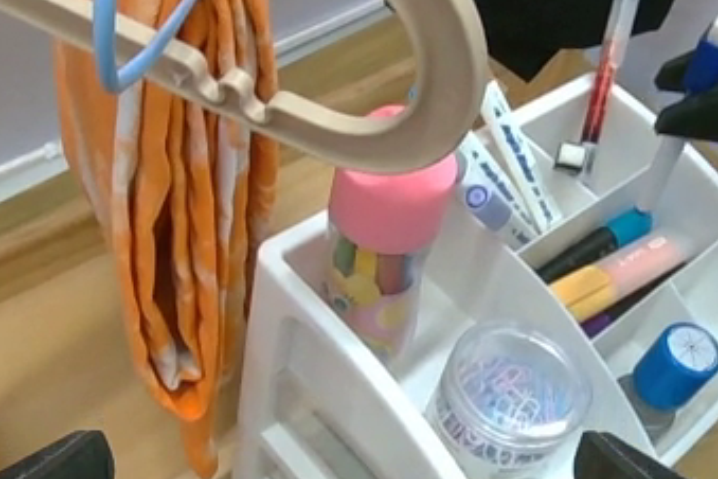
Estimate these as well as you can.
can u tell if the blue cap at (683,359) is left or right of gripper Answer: right
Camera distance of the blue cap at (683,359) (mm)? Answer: 340
